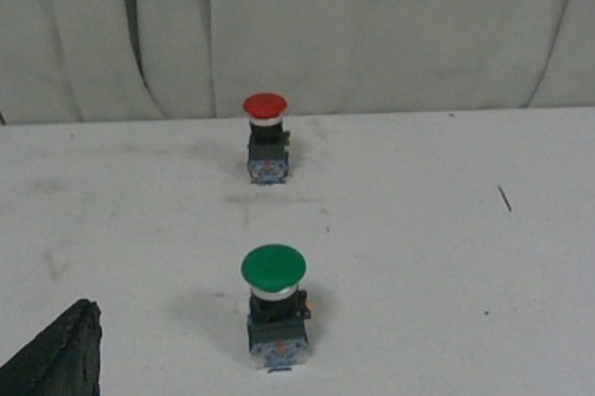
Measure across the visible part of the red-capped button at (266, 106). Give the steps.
True span ≈ 3.7 cm
Edges: (243, 106), (286, 106)
Span in the image = 286 - 243 = 43 px
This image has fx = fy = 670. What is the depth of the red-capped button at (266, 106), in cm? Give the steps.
Depth = focal length * true span / span in the image = 670 * 3.7 / 43 = 57.7 cm
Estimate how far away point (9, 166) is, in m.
0.643
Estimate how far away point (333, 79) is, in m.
0.680
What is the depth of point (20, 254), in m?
0.529
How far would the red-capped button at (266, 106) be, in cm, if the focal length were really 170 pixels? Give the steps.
Depth = focal length * true span / span in the image = 170 * 3.7 / 43 = 14.6 cm
